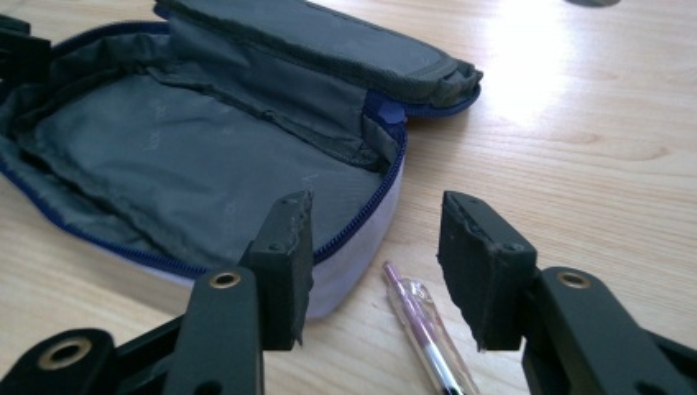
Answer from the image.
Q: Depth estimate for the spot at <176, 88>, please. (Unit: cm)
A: 22.5 cm.
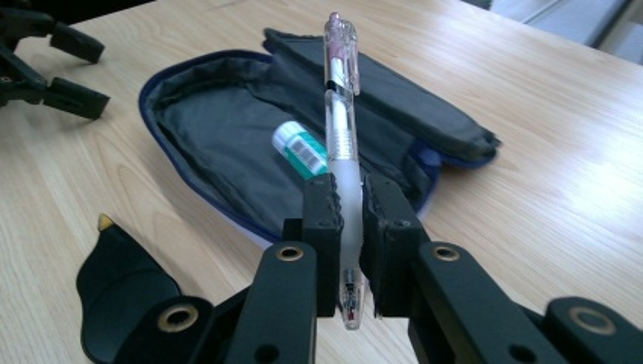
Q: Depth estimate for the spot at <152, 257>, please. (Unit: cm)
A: 20.3 cm.
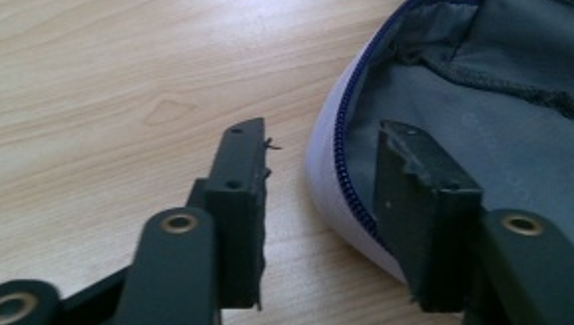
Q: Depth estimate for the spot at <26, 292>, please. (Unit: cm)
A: 6.2 cm.
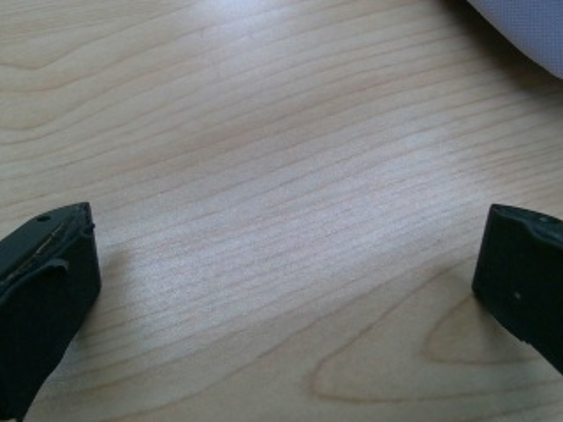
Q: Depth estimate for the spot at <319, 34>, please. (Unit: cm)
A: 13.3 cm.
